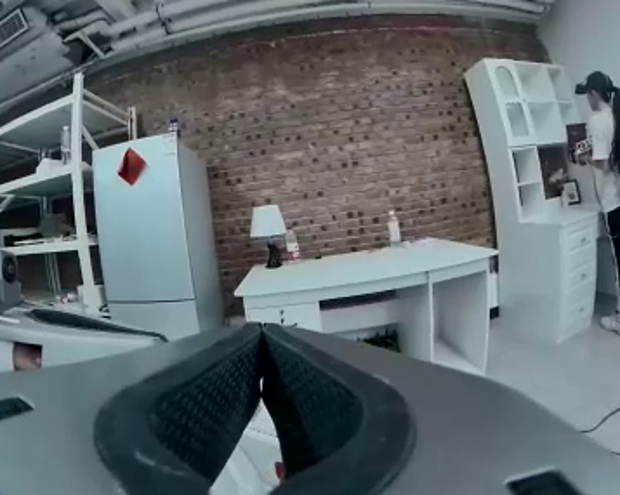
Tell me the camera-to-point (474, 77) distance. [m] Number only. 1.63
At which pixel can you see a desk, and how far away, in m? (369, 268), 1.33 metres
